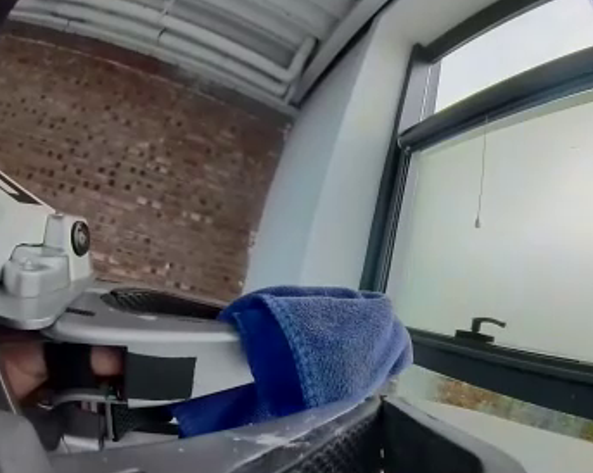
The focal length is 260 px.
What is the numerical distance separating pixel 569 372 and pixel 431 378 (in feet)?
1.382

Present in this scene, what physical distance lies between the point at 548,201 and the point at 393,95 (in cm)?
74.7

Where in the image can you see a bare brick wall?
(128, 166)

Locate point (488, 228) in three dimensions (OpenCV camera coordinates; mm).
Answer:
(477, -35, 542)

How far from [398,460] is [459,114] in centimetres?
86.7

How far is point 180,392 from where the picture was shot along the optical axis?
0.325 ft

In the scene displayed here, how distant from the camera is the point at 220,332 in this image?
11.0 cm

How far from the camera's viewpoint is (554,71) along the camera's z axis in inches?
15.43

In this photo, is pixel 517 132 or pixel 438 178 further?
pixel 438 178

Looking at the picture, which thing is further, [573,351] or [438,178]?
[438,178]

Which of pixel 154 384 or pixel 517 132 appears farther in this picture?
pixel 517 132

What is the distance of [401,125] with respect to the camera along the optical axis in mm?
887

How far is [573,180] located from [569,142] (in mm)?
100

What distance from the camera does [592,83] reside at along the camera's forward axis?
0.312 meters

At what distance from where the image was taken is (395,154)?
3.005 ft

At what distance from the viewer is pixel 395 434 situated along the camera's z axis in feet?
0.250

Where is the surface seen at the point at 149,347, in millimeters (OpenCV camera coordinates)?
(-58, 39, 94)

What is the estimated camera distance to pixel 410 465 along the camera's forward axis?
0.064 metres
